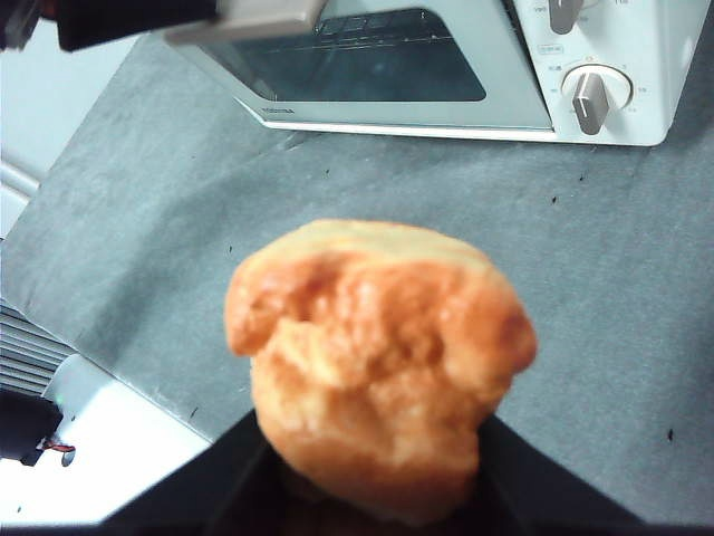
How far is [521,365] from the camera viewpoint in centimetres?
7.8

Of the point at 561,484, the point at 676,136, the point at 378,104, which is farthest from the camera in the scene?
the point at 378,104

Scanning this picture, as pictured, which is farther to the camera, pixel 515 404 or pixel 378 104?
pixel 378 104

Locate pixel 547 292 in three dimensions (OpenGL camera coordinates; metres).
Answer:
(0.118, -0.017, -0.327)

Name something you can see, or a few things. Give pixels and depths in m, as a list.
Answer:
- bread (378, 362): 0.073 m
- grey tabletop (625, 303): 0.300 m

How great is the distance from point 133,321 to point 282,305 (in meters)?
0.51

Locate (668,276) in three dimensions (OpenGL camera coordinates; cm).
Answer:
(17.7, -0.6, -29.5)

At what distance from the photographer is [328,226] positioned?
95 millimetres

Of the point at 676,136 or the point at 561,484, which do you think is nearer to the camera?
the point at 561,484

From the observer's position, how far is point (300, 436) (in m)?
0.07

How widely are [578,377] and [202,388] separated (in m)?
0.31

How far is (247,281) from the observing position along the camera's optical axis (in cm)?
7.9

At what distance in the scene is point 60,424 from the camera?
0.51m

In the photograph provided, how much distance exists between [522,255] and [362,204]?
154mm

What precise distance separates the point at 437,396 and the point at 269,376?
0.03m

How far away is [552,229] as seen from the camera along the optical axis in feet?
1.13

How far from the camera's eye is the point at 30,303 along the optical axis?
25.82 inches

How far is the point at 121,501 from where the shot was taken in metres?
0.43
